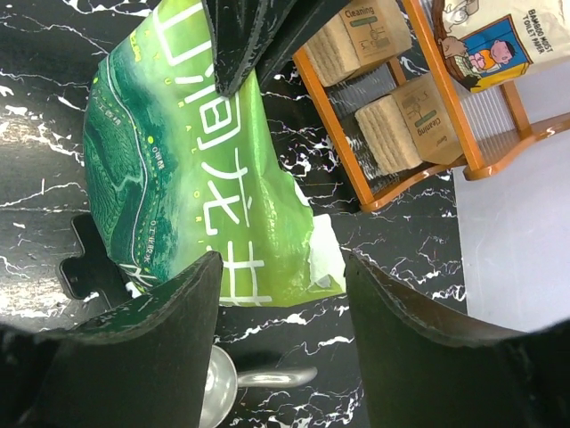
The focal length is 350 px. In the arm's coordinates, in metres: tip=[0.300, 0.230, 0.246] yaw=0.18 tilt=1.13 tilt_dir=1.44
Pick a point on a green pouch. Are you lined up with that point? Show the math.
Green pouch: at (187, 182)
Going straight down, the gripper lands at: (246, 266)
Gap right in the image ≈ -0.022 m
Gap up in the image ≈ 0.050 m
Image right, in the arm's axes = (cos(yaw), sin(yaw)) = (cos(0.18), sin(0.18)) = (0.984, 0.179)
Image up, in the arm's axes = (-sin(yaw), cos(yaw)) = (-0.179, 0.984)
Move = gap right * image right + gap up * image up = -0.022 * (0.984, 0.179) + 0.050 * (-0.179, 0.984) = (-0.031, 0.045) m
New position = tip + move = (0.300, 0.230) + (-0.031, 0.045) = (0.269, 0.275) m
Distance to move = sqrt((-0.031)^2 + 0.045^2) = 0.055 m
Lined up (within 0.02 m)? 0.055 >= 0.02, so no
